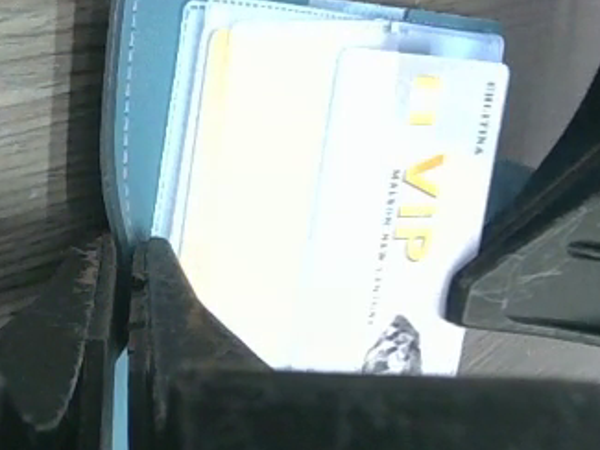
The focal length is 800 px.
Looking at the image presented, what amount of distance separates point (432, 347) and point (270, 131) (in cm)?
8.6

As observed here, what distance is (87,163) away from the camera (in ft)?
0.467

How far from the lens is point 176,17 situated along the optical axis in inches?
5.43

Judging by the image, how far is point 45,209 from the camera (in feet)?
0.448

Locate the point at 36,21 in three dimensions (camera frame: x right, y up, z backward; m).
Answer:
(-0.044, 0.034, -0.126)

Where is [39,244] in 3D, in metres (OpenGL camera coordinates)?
(-0.046, -0.004, -0.137)

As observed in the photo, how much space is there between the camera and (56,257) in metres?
0.141

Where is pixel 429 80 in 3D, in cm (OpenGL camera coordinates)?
(2.9, 3.4, -19.2)

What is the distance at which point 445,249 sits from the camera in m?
0.212

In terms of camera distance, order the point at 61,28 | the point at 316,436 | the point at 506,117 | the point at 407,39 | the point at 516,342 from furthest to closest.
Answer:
the point at 516,342 → the point at 506,117 → the point at 407,39 → the point at 61,28 → the point at 316,436

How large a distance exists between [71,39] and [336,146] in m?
0.064

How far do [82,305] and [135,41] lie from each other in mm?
53

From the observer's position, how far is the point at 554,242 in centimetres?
22.0

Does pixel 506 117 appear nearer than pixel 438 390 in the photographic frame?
No

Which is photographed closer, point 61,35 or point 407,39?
point 61,35

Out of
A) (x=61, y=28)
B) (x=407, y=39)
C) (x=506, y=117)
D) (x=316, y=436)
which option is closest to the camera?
(x=316, y=436)

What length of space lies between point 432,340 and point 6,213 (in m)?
0.124

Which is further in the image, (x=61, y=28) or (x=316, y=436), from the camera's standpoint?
(x=61, y=28)

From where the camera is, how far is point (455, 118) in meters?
0.202

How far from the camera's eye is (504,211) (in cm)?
23.2

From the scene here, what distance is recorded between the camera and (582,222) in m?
0.222

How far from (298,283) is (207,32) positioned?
0.197 feet

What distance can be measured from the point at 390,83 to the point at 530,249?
6.3 cm
